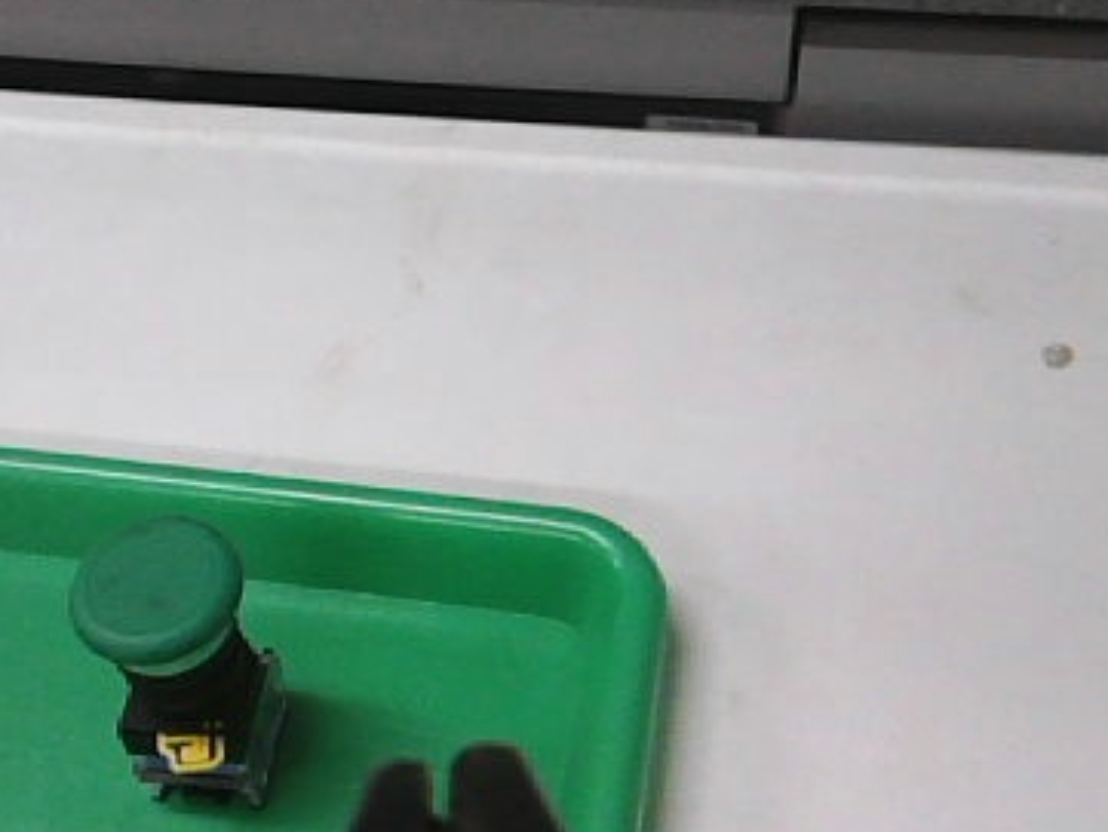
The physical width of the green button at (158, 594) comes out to 3.7 cm.
